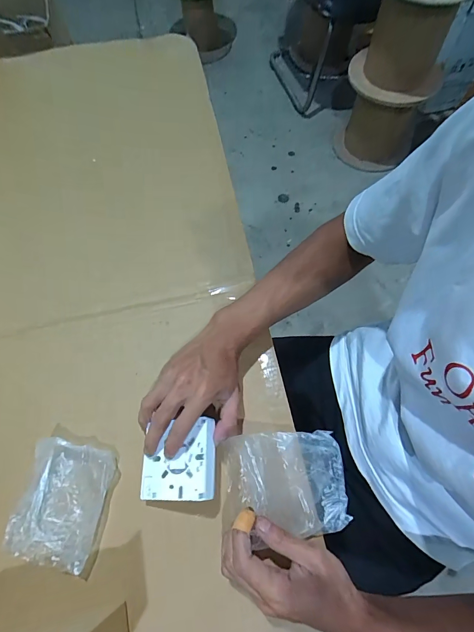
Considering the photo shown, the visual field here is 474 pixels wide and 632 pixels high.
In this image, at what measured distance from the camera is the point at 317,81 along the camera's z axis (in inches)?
68.12

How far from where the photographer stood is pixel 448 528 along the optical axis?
392 mm

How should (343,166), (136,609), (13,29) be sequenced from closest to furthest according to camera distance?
(136,609) → (13,29) → (343,166)

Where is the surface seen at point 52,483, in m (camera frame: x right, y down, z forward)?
(-0.220, 0.201, 0.402)

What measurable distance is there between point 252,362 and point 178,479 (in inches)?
6.67

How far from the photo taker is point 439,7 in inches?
46.94

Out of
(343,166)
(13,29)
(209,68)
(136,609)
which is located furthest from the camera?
(209,68)

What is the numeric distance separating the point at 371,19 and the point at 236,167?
0.903 m

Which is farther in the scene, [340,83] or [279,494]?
[340,83]

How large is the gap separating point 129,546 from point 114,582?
0.037 m

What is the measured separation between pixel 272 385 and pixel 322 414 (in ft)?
0.528

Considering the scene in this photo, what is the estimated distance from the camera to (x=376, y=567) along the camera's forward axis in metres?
0.424

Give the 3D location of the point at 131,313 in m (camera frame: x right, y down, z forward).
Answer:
(-0.151, -0.001, 0.505)

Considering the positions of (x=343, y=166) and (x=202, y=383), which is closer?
(x=202, y=383)

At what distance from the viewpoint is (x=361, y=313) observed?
1.323 m

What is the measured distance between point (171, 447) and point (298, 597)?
7.47 inches

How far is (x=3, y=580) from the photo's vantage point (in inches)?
14.49

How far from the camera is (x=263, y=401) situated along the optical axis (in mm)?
435

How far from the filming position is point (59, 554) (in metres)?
0.369

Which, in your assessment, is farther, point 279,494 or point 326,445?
point 326,445

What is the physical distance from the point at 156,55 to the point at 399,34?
938mm

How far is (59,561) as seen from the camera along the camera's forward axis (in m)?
0.364

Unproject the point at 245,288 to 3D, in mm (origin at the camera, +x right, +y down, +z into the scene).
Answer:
(14, -37, 512)
